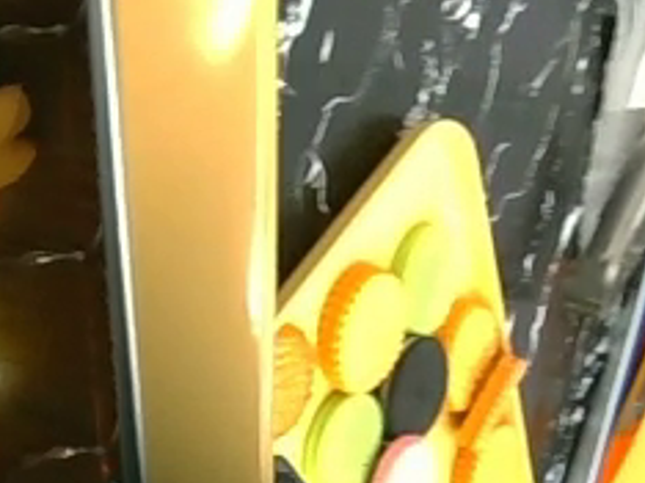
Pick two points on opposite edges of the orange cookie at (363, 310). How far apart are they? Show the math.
True span ≈ 4.8 cm
Edge pixels: (352, 393), (371, 262)
Span in pixels = √((371 − 352)² + (393 − 262)²) = 132 px
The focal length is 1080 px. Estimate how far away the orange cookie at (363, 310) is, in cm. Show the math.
Depth = focal length × true span / span in pixels = 1080 × 4.8 / 132 = 39.3 cm
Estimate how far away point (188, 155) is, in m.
0.073
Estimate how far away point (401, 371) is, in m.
0.421
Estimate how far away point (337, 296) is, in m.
0.385
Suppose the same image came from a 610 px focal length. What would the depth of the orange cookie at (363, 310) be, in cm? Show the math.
Depth = focal length × true span / span in pixels = 610 × 4.8 / 132 = 22.2 cm
